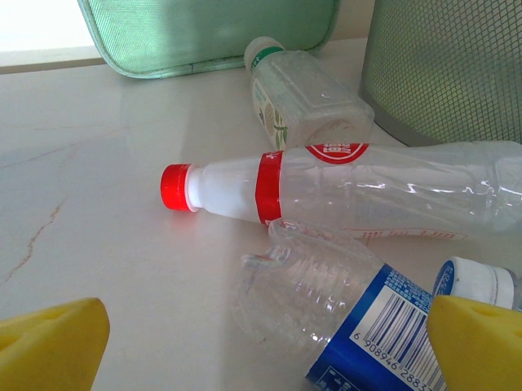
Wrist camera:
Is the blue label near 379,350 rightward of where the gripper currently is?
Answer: Yes
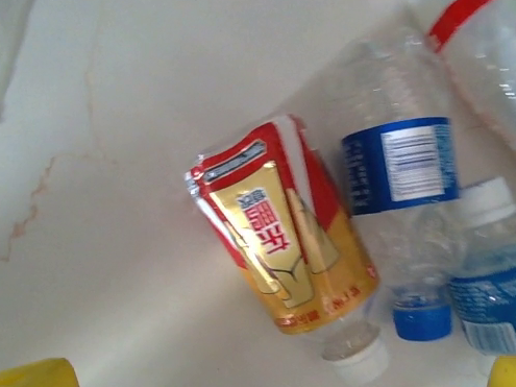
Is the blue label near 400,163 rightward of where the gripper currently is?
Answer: Yes
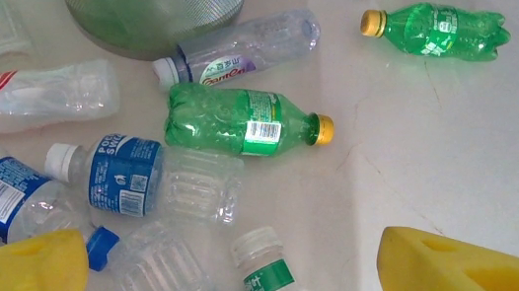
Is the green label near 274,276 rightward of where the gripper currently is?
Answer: Yes
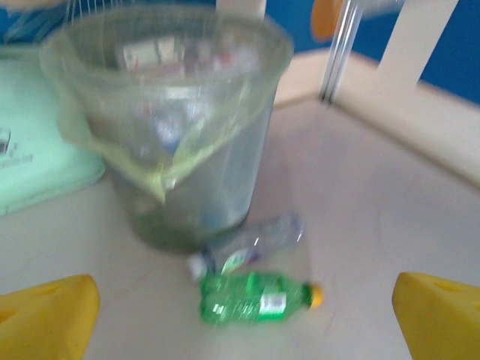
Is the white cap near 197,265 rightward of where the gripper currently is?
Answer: No
